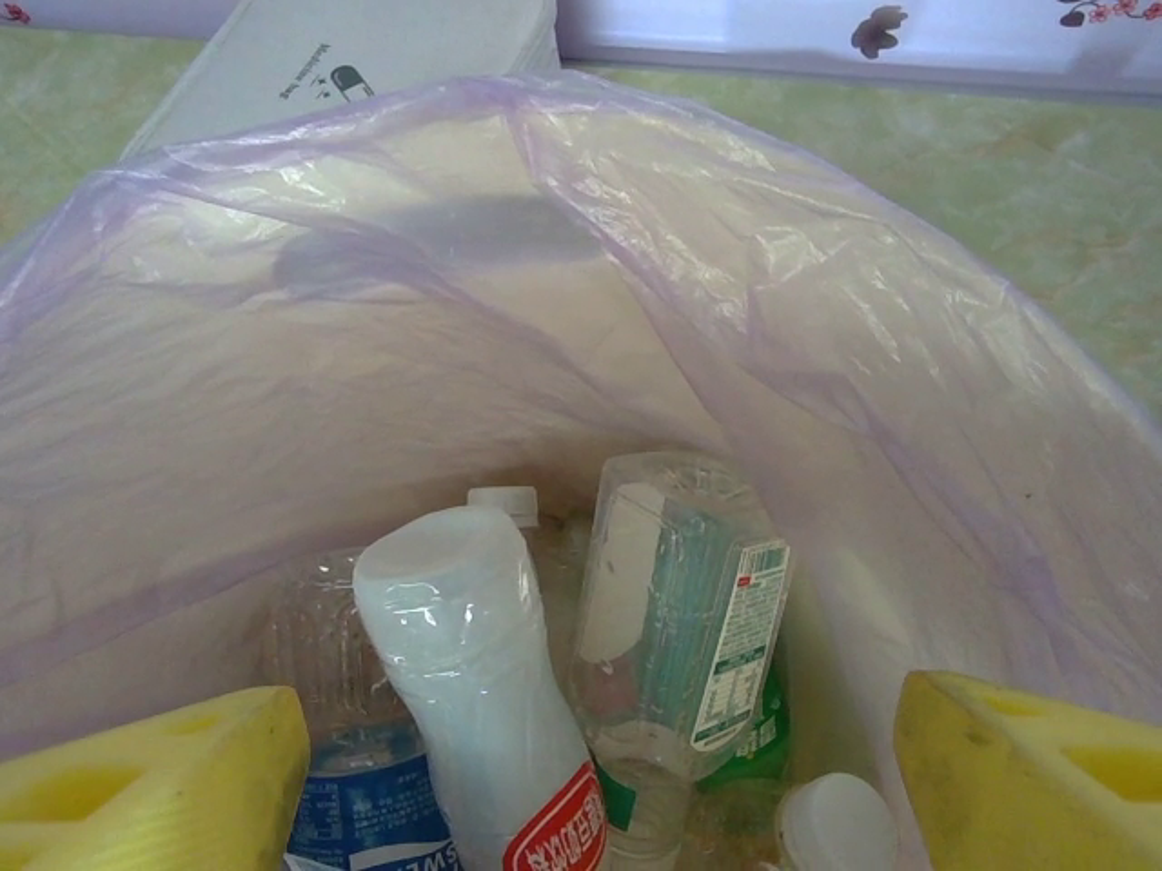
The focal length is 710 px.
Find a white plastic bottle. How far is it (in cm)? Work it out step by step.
Location: (445, 588)
Edge pixels: (417, 720), (552, 679)
Apparent span = sqrt((552 - 417)^2 + (720 - 679)^2) = 141 px
True span: about 3.9 cm
Distance = focal length * true span / apparent span = 710 * 3.9 / 141 = 19.6 cm
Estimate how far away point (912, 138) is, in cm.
49.5
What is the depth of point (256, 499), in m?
0.235
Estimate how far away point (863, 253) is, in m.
0.131
